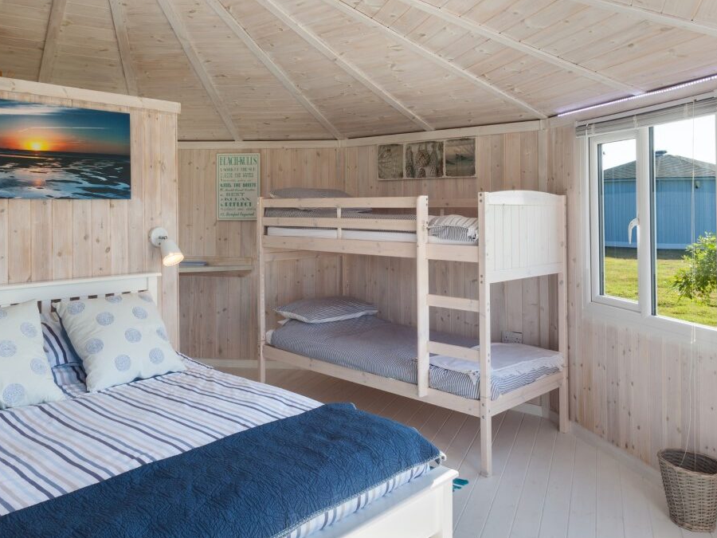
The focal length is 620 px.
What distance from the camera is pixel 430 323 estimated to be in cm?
487

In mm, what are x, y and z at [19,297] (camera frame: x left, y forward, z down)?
(1766, 3106, 149)

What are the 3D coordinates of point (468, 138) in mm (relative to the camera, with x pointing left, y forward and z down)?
(-790, 4538, -952)

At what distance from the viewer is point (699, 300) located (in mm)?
3101

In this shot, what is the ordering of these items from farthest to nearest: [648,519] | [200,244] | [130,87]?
1. [200,244]
2. [130,87]
3. [648,519]

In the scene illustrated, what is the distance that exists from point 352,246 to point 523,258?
3.48 ft

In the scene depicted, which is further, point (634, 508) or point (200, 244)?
point (200, 244)

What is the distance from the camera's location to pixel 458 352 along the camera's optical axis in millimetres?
3568

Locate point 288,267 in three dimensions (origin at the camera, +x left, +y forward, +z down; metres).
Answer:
(0.63, 5.45, -0.01)

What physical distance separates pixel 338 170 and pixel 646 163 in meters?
2.62

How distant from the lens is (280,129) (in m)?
5.18

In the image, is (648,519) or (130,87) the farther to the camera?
(130,87)

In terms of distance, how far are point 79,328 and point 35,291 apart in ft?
1.54

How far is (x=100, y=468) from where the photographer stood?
1.90m

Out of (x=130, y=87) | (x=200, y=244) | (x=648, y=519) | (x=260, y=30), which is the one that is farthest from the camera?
(x=200, y=244)

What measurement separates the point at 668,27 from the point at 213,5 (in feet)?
7.12

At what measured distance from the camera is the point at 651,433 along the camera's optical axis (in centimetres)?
333

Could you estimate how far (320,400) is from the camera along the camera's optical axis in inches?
182

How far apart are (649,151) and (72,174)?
313 cm

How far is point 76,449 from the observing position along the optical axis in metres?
2.04

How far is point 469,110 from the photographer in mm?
4207

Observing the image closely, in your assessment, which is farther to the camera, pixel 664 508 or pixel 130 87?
pixel 130 87

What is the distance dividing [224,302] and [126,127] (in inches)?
87.0
